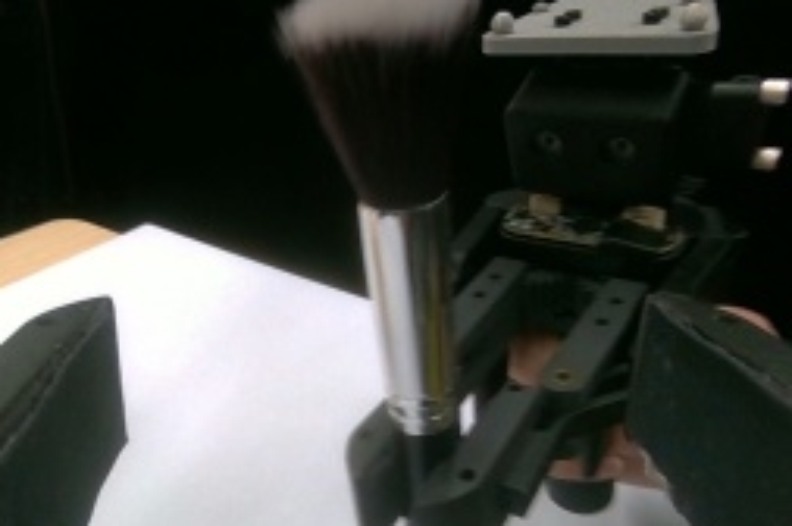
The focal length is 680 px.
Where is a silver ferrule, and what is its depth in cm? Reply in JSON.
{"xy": [405, 236], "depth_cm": 10.5}
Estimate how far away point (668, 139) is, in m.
0.170
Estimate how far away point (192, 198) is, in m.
1.360
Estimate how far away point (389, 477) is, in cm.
13.5
